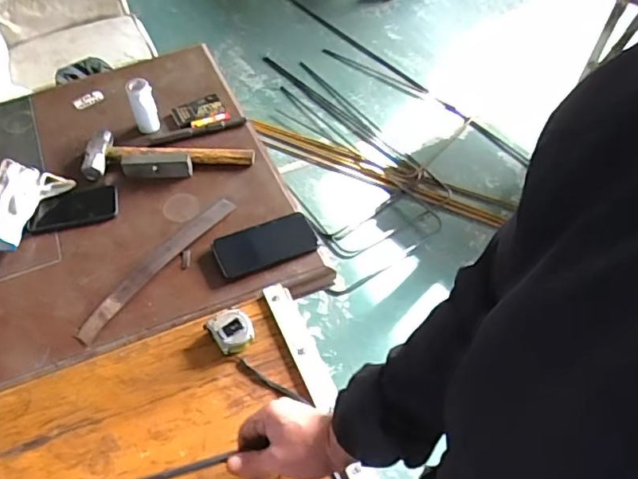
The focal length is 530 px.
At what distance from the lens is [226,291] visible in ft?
2.672

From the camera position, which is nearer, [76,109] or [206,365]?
[206,365]

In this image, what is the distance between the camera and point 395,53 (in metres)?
2.417

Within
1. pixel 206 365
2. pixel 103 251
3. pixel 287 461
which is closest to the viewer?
pixel 287 461

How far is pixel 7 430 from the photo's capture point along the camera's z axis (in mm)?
673

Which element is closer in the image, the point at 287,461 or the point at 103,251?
the point at 287,461

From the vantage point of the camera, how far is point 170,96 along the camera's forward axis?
1.134 metres

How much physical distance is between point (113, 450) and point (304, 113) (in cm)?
173.9

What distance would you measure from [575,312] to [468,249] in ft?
5.158

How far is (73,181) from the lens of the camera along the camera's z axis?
0.930m

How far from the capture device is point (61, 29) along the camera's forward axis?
194.2 centimetres

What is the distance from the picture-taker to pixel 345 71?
237.4cm

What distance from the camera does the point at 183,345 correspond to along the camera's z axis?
0.754m

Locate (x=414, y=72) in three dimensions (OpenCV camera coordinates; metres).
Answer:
(0.397, -0.715, 2.365)

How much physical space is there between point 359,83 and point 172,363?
1814 millimetres

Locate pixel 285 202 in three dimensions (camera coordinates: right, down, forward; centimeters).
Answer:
(-6.1, -6.5, 92.5)

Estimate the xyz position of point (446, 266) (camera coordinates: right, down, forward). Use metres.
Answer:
(0.389, 0.086, 1.726)

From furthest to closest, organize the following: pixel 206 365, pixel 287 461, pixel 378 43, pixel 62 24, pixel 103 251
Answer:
pixel 378 43 → pixel 62 24 → pixel 103 251 → pixel 206 365 → pixel 287 461

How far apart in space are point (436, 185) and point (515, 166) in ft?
1.005

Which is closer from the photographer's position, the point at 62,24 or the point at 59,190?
the point at 59,190

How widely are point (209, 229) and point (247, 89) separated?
5.297ft

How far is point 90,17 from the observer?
196.9 cm

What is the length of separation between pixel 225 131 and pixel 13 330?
515mm
